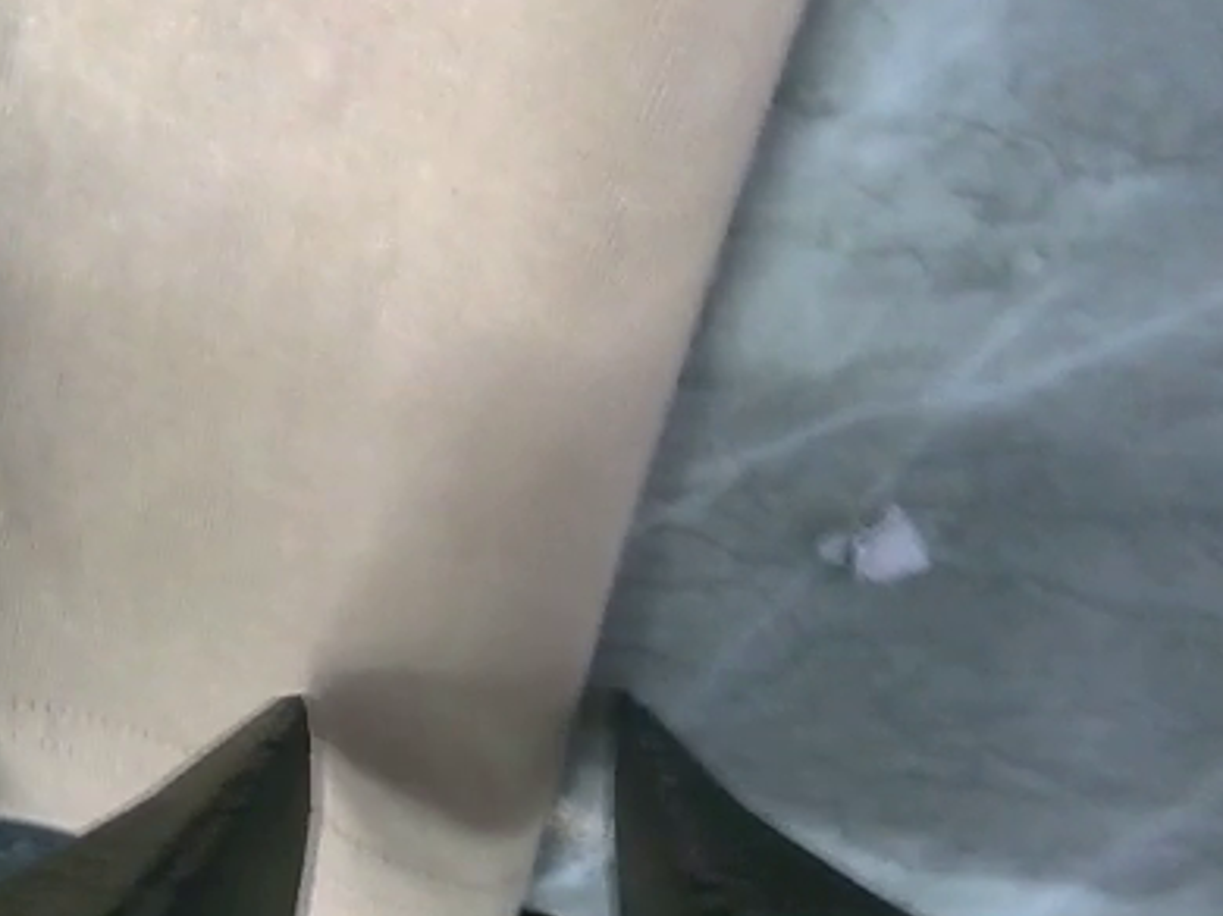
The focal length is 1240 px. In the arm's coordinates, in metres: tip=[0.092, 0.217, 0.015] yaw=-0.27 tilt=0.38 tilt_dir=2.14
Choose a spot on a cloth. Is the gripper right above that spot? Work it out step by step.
Cloth: pixel (180, 243)
Spot straight below the gripper: (468, 712)
Error right in the picture ≈ -0.032 m
Error up in the picture ≈ 0.055 m
Picture right, in the arm's axes = (cos(yaw), sin(yaw)) = (cos(-0.27), sin(-0.27)) = (0.964, -0.267)
Picture up, in the arm's axes = (-sin(yaw), cos(yaw)) = (0.267, 0.964)
Move = error right × picture right + error up × picture up = -0.032 × (0.964, -0.267) + 0.055 × (0.267, 0.964) = (-0.016, 0.062) m
New position = tip + move = (0.092, 0.217) + (-0.016, 0.062) = (0.076, 0.279) m
Length of the move = √((-0.016)² + 0.062²) = 0.064 m
Lined up (within 0.02 m)? 0.064 ≥ 0.02, so no
